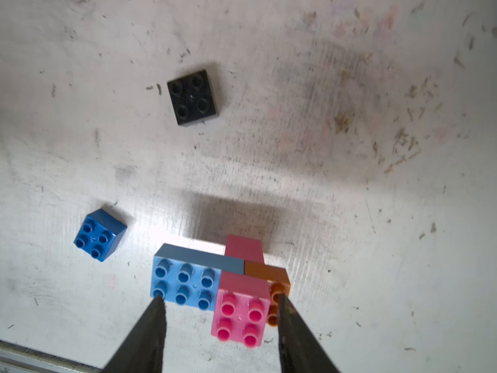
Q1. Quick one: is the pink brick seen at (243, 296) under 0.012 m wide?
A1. no

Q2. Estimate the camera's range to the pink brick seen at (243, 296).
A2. 4.9 in

